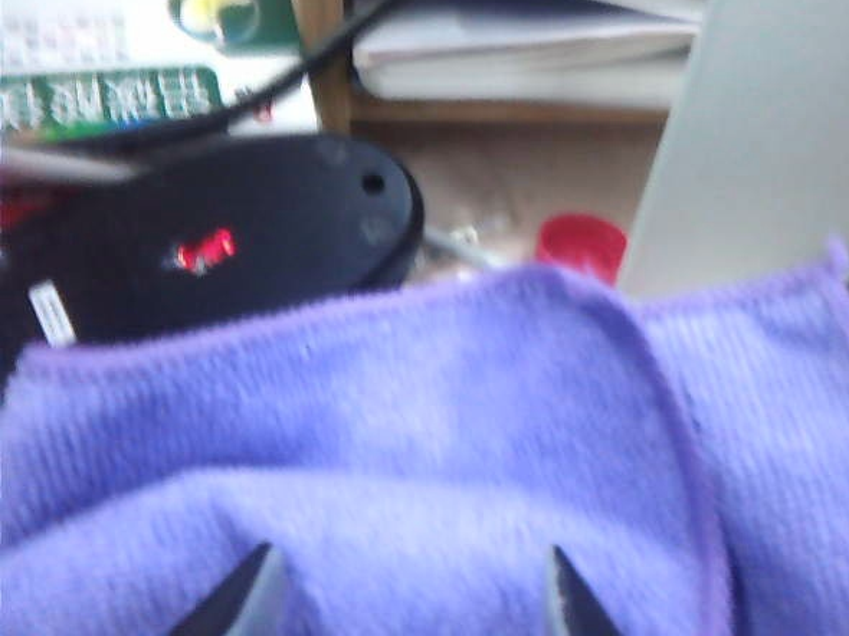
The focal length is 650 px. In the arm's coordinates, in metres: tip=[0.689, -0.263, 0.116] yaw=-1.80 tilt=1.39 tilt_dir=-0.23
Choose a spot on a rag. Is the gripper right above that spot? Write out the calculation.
Rag: at (433, 436)
Going straight down, the gripper lands at: (408, 595)
Gap right in the picture ≈ 0.002 m
Gap up in the picture ≈ 0.031 m
Picture right, in the arm's axes = (cos(yaw), sin(yaw)) = (cos(-1.80), sin(-1.80)) = (-0.227, -0.974)
Picture up, in the arm's axes = (-sin(yaw), cos(yaw)) = (0.974, -0.227)
Move = gap right × picture right + gap up × picture up = 0.002 × (-0.227, -0.974) + 0.031 × (0.974, -0.227) = (0.030, -0.009) m
Goal = tip + move = (0.689, -0.263) + (0.030, -0.009) = (0.719, -0.272) m
Distance to move = √(0.030² + (-0.009)²) = 0.031 m
Lined up (within 0.02 m)? 0.031 ≥ 0.02, so no
